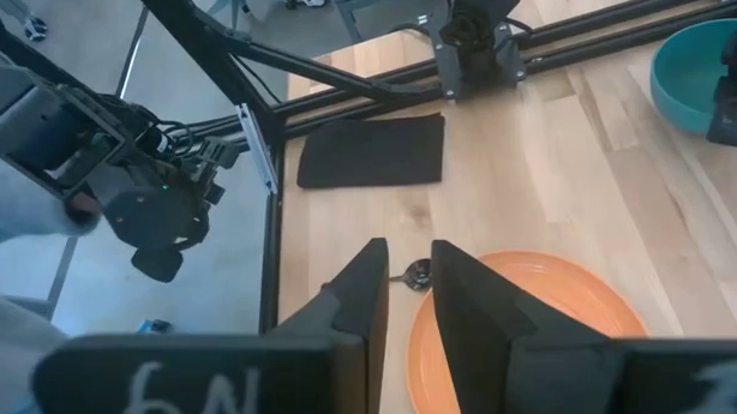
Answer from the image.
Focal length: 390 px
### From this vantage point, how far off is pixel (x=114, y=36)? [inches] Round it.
Roughly 134 in

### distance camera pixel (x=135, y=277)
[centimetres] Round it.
Roughly 203 cm

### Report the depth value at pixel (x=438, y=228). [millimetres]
Roughly 552 mm

